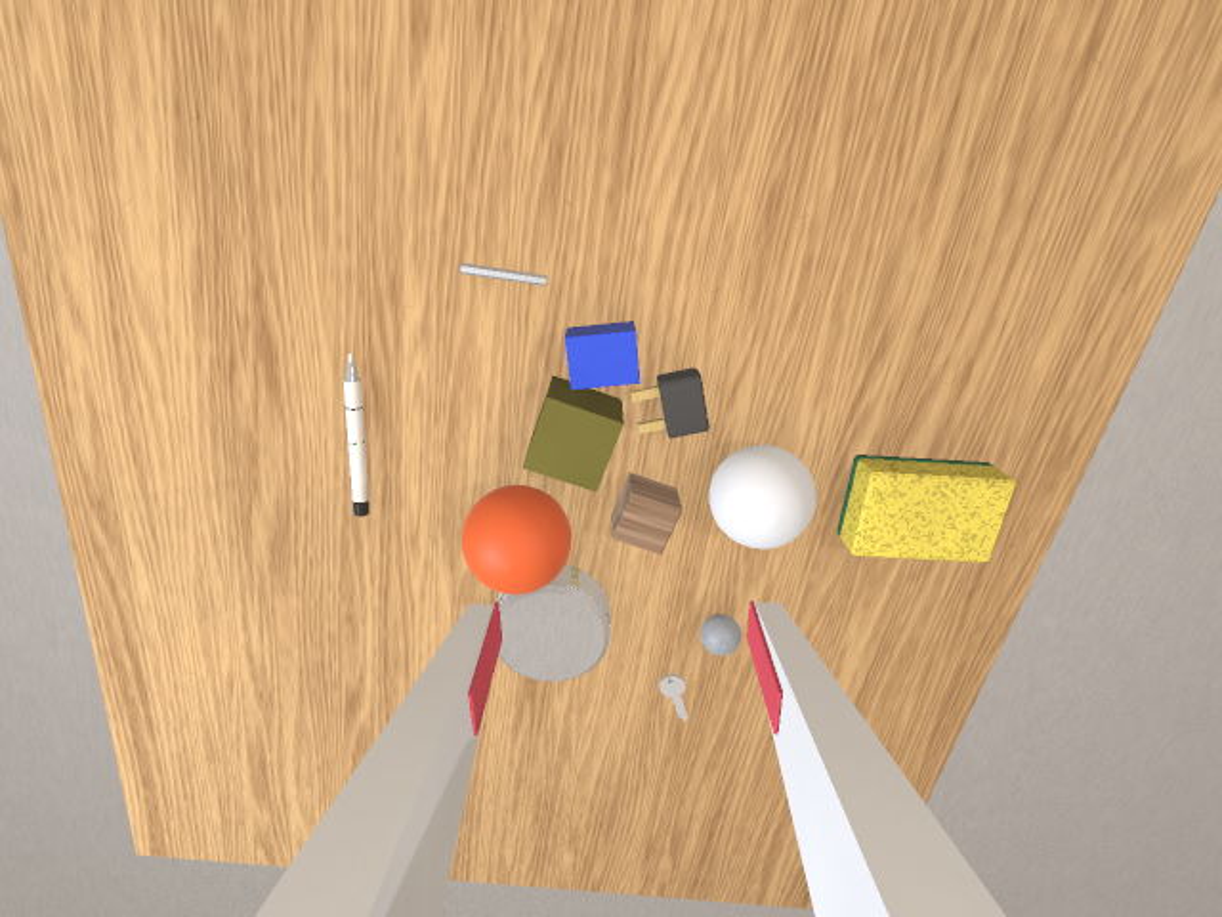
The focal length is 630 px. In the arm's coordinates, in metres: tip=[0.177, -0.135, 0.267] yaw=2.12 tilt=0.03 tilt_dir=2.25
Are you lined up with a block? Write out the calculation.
Block: pixel (602, 356)
Going straight down, the gripper lands at: (611, 385)
Gap right in the picture ≈ -0.004 m
Gap up in the picture ≈ 0.018 m
Picture right, in the arm's axes = (cos(yaw), sin(yaw)) = (cos(2.12), sin(2.12)) = (-0.522, 0.853)
Picture up, in the arm's axes = (-sin(yaw), cos(yaw)) = (-0.853, -0.522)
Move = gap right × picture right + gap up × picture up = -0.004 × (-0.522, 0.853) + 0.018 × (-0.853, -0.522) = (-0.013, -0.013) m
New position = tip + move = (0.177, -0.135) + (-0.013, -0.013) = (0.164, -0.148) m
Distance to move = √((-0.013)² + (-0.013)²) = 0.018 m
Lined up (within 0.02 m)? 0.018 < 0.02, so yes
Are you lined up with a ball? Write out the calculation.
Ball: pixel (516, 539)
Going straight down, the gripper lands at: (611, 385)
Gap right in the picture ≈ -0.059 m
Gap up in the picture ≈ -0.082 m
Picture right, in the arm's axes = (cos(yaw), sin(yaw)) = (cos(2.12), sin(2.12)) = (-0.522, 0.853)
Picture up, in the arm's axes = (-sin(yaw), cos(yaw)) = (-0.853, -0.522)
Move = gap right × picture right + gap up × picture up = -0.059 × (-0.522, 0.853) + (-0.082) × (-0.853, -0.522) = (0.101, -0.008) m
New position = tip + move = (0.177, -0.135) + (0.101, -0.008) = (0.278, -0.143) m
Distance to move = √(0.101² + (-0.008)²) = 0.101 m
Lined up (within 0.02 m)? 0.101 ≥ 0.02, so no
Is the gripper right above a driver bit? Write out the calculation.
Driver bit: pixel (503, 274)
Going straight down, the gripper lands at: (611, 385)
Gap right in the picture ≈ -0.062 m
Gap up in the picture ≈ 0.064 m
Picture right, in the arm's axes = (cos(yaw), sin(yaw)) = (cos(2.12), sin(2.12)) = (-0.522, 0.853)
Picture up, in the arm's axes = (-sin(yaw), cos(yaw)) = (-0.853, -0.522)
Move = gap right × picture right + gap up × picture up = -0.062 × (-0.522, 0.853) + 0.064 × (-0.853, -0.522) = (-0.022, -0.086) m
New position = tip + move = (0.177, -0.135) + (-0.022, -0.086) = (0.155, -0.221) m
Distance to move = √((-0.022)² + (-0.086)²) = 0.089 m
Lined up (within 0.02 m)? 0.089 ≥ 0.02, so no
